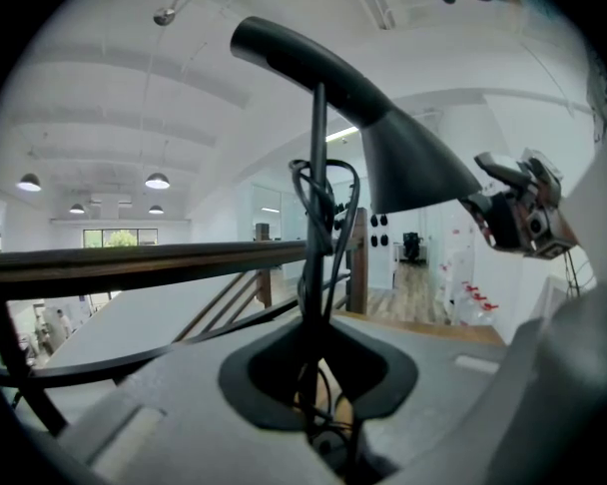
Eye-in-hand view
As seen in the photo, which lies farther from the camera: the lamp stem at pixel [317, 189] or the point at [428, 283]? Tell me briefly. It would be the point at [428, 283].
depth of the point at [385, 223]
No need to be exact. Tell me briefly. The depth is 2.8 m.
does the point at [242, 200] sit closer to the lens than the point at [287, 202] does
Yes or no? yes
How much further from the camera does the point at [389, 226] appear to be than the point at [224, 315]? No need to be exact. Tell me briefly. 1.1 m.
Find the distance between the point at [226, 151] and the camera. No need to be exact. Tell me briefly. 2.7 m from the camera.
